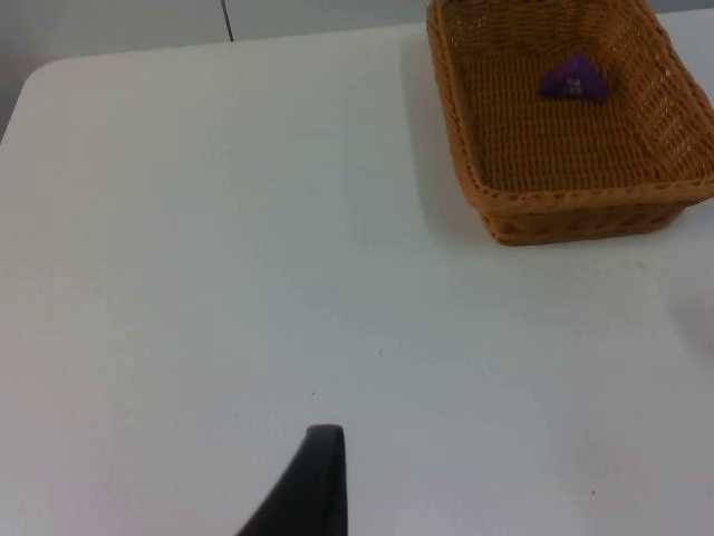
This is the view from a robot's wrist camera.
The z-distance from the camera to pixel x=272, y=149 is 25 in.
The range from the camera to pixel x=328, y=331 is 20 in.
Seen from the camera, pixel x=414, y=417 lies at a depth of 18 in.
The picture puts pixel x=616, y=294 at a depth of 20 in.
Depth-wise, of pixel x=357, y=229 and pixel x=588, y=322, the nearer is pixel x=588, y=322.
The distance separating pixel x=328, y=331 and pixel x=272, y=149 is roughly 9 in.
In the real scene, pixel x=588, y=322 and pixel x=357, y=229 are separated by 8 in, point to point.
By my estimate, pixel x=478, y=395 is 18 in from the camera.
